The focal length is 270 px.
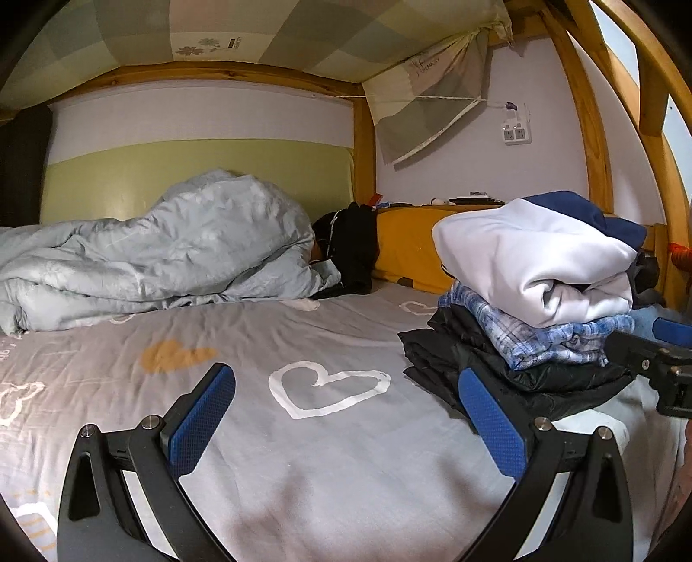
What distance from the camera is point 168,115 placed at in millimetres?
697

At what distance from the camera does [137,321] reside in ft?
1.455

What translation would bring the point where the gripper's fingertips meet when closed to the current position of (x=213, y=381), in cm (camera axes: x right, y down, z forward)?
(-5.2, 0.2, -3.9)

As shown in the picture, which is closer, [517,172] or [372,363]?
[372,363]

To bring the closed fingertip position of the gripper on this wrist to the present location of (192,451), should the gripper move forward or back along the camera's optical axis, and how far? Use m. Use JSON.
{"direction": "back", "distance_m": 0.065}

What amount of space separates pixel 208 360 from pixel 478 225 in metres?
0.387

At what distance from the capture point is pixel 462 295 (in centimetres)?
27.9

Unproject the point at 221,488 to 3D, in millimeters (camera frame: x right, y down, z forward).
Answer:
(-88, 143, 135)

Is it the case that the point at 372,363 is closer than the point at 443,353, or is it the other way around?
the point at 443,353

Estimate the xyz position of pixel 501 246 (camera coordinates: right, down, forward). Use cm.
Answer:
(14.0, -3.8, 20.7)

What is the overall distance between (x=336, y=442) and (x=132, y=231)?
688 millimetres

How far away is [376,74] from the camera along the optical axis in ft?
2.943

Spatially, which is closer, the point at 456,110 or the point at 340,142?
the point at 456,110

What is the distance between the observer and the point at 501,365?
0.190m

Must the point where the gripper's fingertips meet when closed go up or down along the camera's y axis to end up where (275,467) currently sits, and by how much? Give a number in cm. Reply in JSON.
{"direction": "down", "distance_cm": 10.3}

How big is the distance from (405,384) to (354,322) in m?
0.218

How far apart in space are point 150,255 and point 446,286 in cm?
75.9

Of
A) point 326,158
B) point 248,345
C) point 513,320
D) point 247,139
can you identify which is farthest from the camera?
point 326,158

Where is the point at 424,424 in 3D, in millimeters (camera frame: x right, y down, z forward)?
(73, 122, 210)

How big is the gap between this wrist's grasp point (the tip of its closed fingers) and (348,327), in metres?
0.329

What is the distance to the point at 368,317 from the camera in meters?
0.511

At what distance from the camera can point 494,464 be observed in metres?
0.145

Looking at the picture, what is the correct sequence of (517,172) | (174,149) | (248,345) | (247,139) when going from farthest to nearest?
1. (247,139)
2. (174,149)
3. (517,172)
4. (248,345)

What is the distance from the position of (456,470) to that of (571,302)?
167mm

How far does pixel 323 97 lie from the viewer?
102.7 centimetres

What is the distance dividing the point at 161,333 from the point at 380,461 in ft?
1.447

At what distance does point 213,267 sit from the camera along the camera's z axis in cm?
54.5
